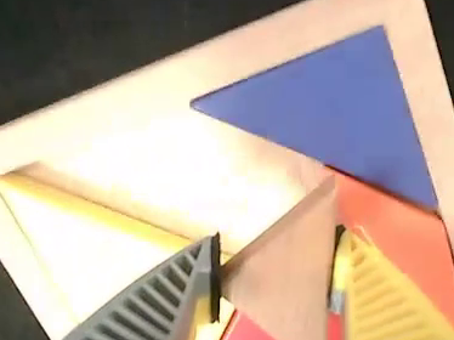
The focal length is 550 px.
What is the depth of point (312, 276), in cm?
11.8
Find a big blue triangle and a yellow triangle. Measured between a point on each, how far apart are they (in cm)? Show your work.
Big blue triangle: pixel (333, 103), depth ≈ 13.1 cm
Yellow triangle: pixel (92, 249), depth ≈ 14.9 cm
Gap across the image ≈ 7.2 cm
Depth gap = 14.9 − 13.1 = 1.8 cm
Total distance = √(gap across the image² + depth gap²) = √(7.2² + 1.8²) = 7.4 cm
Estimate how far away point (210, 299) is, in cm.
11.2
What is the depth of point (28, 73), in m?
0.134
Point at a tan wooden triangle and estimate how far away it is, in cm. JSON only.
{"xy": [276, 279], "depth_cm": 11.8}
